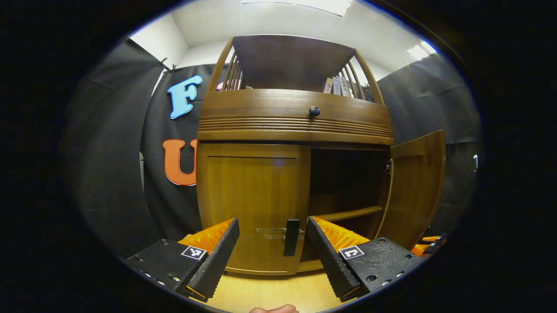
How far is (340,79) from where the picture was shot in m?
0.56

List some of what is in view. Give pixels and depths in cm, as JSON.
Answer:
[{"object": "wooden shoe cabinet", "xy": [296, 117], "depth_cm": 30.1}, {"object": "round knob", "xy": [314, 111], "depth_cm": 29.3}, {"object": "shelf", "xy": [348, 214], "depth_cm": 30.5}]

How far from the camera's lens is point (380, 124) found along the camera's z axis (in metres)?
0.32

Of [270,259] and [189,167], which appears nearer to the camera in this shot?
[270,259]

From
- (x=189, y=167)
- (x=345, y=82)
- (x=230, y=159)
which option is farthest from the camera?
(x=189, y=167)

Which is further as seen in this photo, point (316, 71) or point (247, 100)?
point (316, 71)

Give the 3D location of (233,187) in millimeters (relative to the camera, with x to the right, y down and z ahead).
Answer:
(-100, 74, 296)

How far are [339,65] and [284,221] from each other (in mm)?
860

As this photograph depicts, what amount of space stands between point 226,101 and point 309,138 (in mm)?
219

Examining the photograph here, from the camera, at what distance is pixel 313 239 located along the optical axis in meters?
0.12

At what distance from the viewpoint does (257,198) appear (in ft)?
1.00

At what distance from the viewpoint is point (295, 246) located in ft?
0.94

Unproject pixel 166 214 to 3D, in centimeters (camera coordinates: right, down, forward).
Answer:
(-69.6, 39.8, 58.7)

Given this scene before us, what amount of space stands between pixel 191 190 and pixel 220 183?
0.51m

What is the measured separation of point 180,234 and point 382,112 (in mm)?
1257

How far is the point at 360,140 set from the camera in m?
0.31

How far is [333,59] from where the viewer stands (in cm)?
51.2

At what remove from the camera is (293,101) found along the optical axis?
0.30 meters
